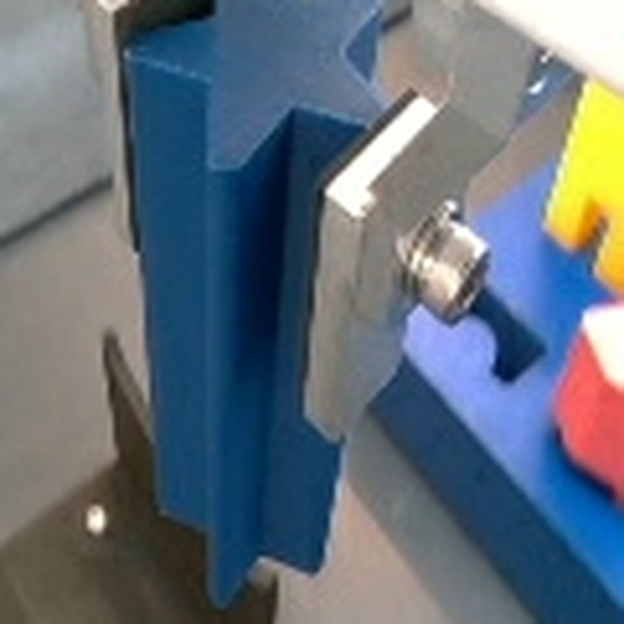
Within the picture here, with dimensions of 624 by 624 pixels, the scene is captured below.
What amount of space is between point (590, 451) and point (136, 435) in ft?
0.643

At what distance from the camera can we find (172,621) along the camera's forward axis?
355mm

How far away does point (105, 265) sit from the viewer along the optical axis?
484 millimetres

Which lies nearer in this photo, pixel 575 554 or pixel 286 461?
pixel 286 461

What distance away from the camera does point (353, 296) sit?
0.368 ft

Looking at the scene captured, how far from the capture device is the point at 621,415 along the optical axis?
1.094 feet

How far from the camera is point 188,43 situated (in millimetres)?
134

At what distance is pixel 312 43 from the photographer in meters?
0.139

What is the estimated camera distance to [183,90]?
12.7cm

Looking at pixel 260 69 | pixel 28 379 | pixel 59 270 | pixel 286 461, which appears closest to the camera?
pixel 260 69

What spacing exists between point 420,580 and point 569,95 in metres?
0.324

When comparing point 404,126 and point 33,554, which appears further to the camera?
point 33,554

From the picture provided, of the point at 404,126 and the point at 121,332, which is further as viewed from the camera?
the point at 121,332

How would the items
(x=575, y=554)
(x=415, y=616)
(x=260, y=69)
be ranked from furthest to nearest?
(x=415, y=616) → (x=575, y=554) → (x=260, y=69)

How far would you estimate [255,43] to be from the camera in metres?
0.137

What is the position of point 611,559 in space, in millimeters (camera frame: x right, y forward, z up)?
(123, 343, -78)

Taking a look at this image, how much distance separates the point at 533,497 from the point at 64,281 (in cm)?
28.1

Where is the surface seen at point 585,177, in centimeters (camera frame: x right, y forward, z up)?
(13.3, 42.3, 4.8)

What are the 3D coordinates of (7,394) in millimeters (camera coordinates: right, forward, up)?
(-167, 426, -33)

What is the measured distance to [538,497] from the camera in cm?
35.7

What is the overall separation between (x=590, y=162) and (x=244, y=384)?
0.312 metres

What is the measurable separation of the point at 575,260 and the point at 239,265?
1.131ft

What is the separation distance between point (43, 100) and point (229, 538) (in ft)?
1.276
